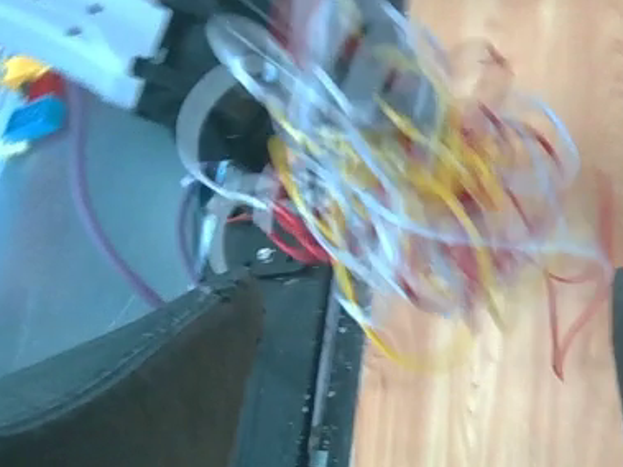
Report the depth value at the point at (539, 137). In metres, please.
0.432 m.

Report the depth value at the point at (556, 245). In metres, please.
0.398 m.

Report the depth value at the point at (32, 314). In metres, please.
0.694 m.

